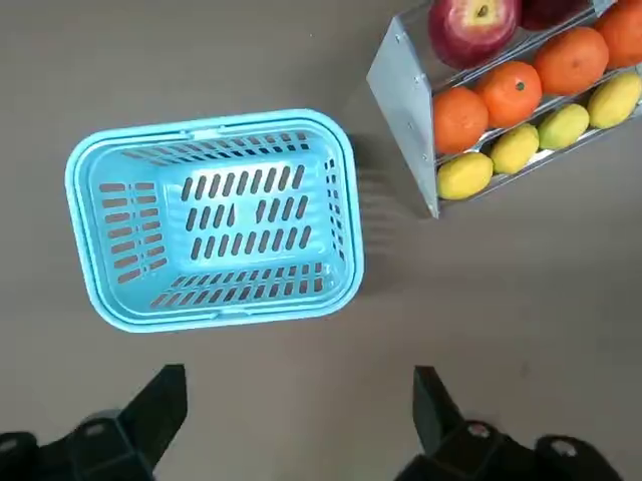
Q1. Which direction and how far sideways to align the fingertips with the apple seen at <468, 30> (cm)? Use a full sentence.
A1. The left/right gap between the gripper fingers and the apple seen at <468, 30> measures 12.9 centimeters right.

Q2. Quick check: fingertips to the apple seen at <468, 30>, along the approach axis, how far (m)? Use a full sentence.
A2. The axial distance from the jaws to the apple seen at <468, 30> is 0.201 meters.

